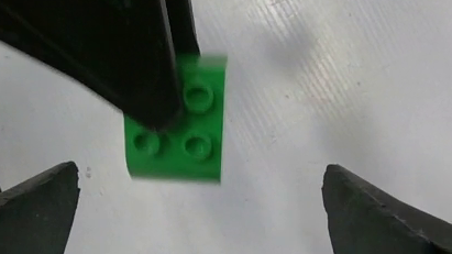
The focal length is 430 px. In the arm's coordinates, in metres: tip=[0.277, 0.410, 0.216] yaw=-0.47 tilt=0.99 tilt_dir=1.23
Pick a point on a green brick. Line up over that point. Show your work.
Green brick: at (187, 152)
Where the gripper would land: (199, 173)
Offset right in the image ≈ -0.001 m
Offset up in the image ≈ 0.007 m
Image right, in the arm's axes = (cos(yaw), sin(yaw)) = (cos(-0.47), sin(-0.47)) = (0.892, -0.453)
Image up, in the arm's axes = (-sin(yaw), cos(yaw)) = (0.453, 0.892)
Move = offset right × image right + offset up × image up = -0.001 × (0.892, -0.453) + 0.007 × (0.453, 0.892) = (0.002, 0.007) m
Target = tip + move = (0.277, 0.410) + (0.002, 0.007) = (0.279, 0.417) m
Length of the move = √(0.002² + 0.007²) = 0.007 m
Lined up to begin with (within 0.02 m)? 0.007 < 0.02, so yes
